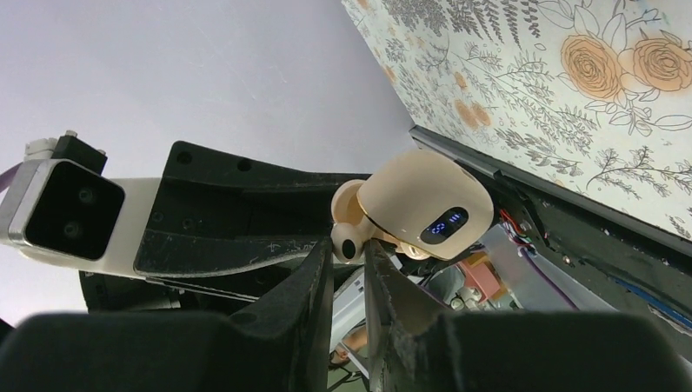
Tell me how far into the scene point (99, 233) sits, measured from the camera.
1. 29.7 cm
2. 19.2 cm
2
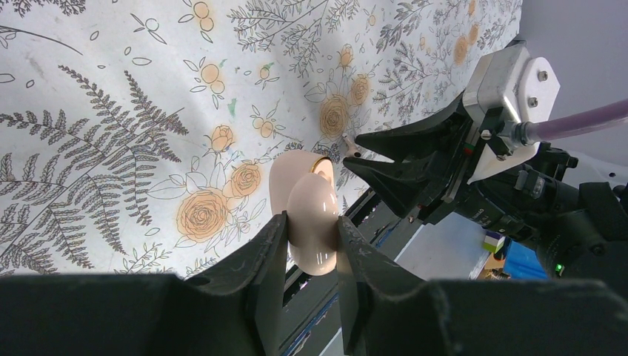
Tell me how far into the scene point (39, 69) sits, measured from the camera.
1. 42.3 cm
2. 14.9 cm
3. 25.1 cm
2
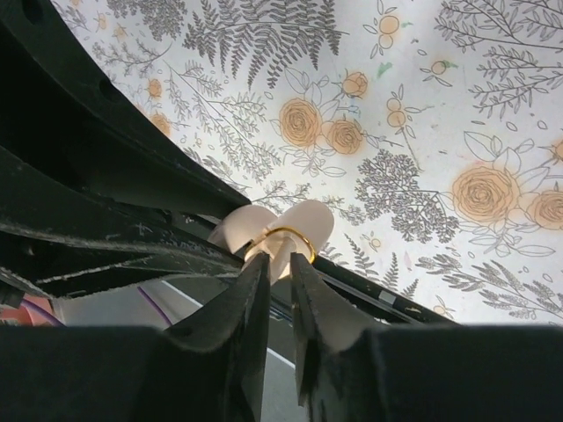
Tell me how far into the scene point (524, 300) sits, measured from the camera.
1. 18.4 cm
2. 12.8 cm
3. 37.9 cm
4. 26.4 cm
4
